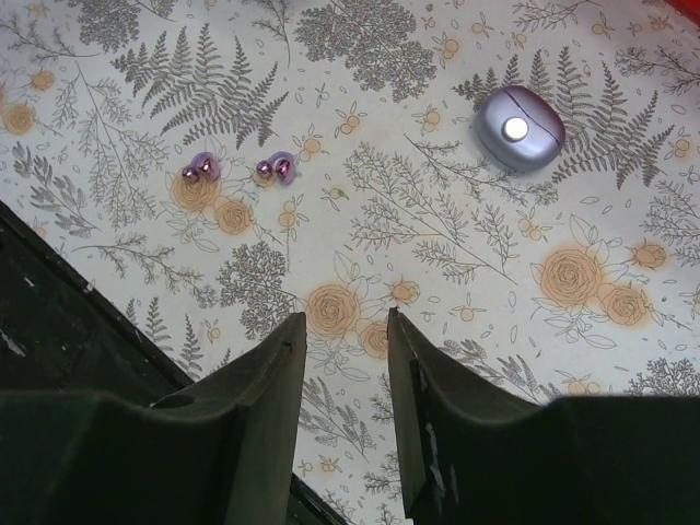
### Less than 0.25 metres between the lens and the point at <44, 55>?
No.

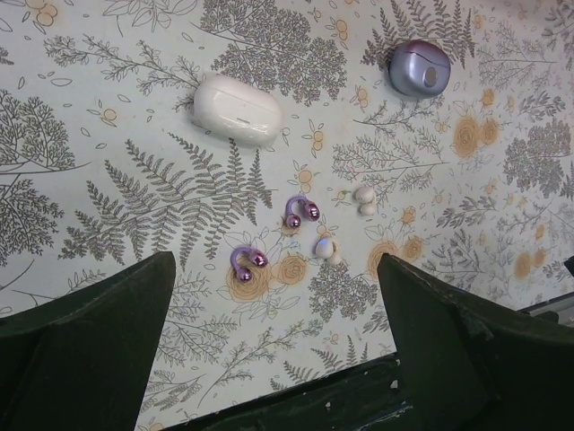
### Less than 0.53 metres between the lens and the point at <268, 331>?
Yes.

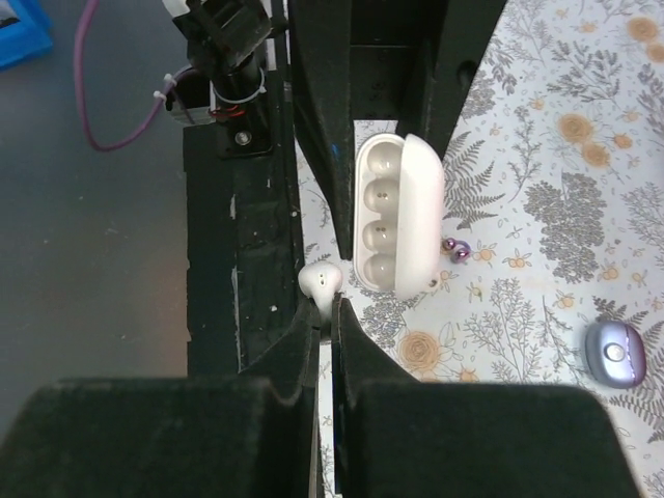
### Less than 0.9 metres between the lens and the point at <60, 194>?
Yes.

